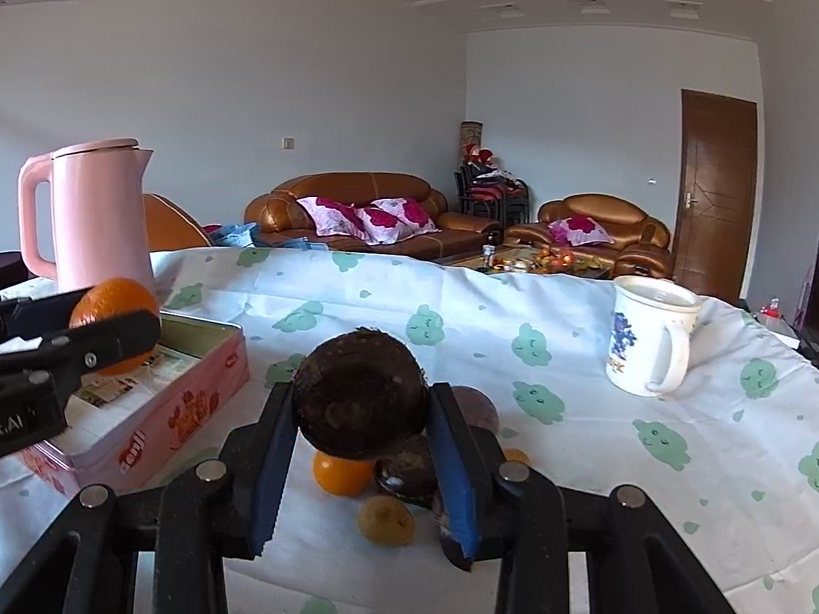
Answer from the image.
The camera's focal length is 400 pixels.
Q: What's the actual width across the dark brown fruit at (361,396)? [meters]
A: 0.039
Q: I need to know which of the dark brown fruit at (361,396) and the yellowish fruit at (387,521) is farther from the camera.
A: yellowish fruit
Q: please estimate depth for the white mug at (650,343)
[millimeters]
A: 289
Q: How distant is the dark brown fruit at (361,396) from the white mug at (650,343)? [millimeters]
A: 316
